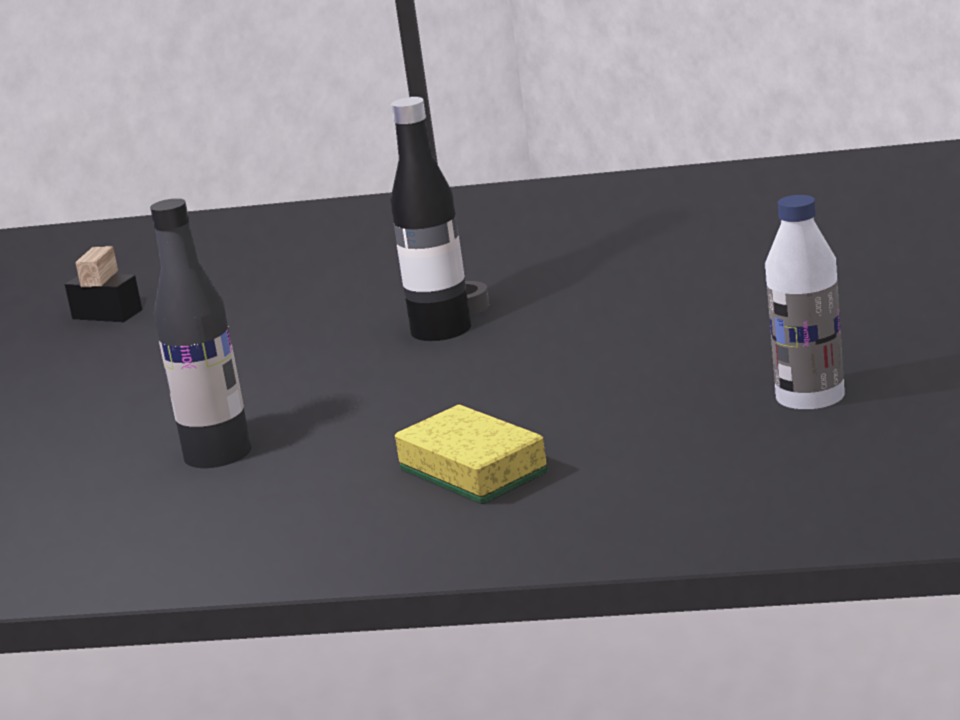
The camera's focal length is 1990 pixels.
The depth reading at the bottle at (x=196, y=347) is 1.68 m.
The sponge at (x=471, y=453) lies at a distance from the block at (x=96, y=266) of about 0.64 m.
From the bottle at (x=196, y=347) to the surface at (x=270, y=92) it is 2.75 m.
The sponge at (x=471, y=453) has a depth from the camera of 1.60 m.
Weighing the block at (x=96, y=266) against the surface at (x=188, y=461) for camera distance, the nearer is the surface at (x=188, y=461).
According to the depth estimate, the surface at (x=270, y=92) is 4.36 m from the camera.
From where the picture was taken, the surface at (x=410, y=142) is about 1.87 m away.
